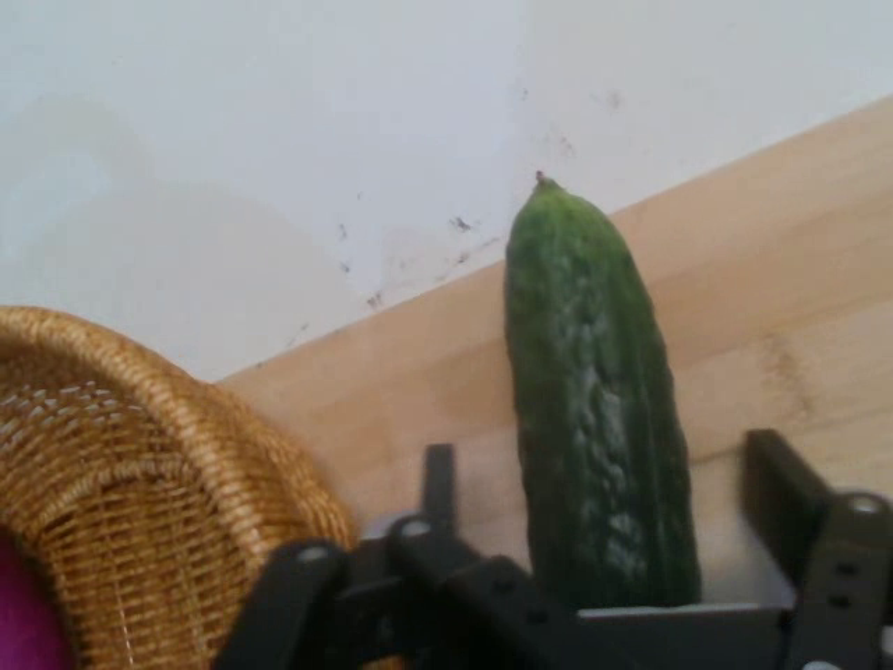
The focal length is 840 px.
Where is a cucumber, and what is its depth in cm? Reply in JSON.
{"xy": [603, 452], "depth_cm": 18.9}
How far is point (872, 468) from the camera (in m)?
0.205
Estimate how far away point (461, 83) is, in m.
0.286
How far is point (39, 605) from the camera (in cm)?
29.6
